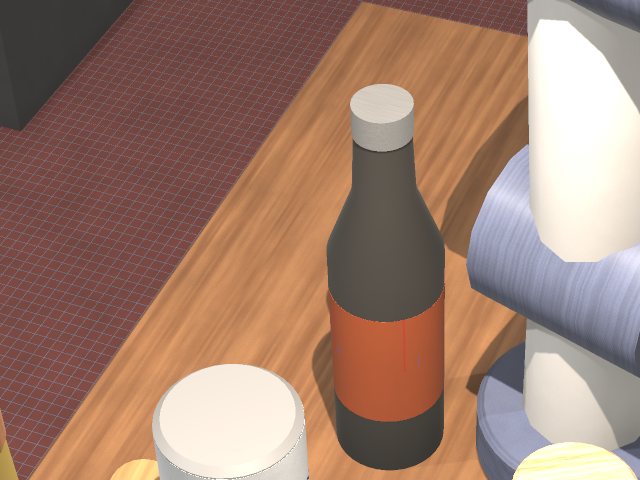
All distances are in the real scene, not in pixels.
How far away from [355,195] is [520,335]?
0.711ft

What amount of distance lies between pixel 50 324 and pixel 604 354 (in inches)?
63.10

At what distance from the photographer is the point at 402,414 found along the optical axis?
0.938 metres

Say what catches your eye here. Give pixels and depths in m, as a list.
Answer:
- bottle (386,294): 0.877 m

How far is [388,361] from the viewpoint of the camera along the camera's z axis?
0.909m

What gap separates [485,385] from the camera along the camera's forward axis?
0.965 meters

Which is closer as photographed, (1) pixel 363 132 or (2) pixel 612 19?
(2) pixel 612 19

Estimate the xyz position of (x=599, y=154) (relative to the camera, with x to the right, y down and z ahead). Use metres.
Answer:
(0.123, -0.038, 0.781)

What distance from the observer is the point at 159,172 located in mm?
2596

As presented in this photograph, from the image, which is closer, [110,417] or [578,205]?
[578,205]

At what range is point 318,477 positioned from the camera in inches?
38.04

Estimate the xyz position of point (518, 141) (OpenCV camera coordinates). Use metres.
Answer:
(0.131, -0.065, 1.170)

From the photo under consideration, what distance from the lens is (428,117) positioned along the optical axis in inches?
46.95

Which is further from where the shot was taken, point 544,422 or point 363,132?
point 544,422

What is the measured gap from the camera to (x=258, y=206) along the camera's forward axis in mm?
1133

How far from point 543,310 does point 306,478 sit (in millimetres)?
144

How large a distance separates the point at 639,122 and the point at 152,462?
35.8cm

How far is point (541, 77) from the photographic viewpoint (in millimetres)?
772
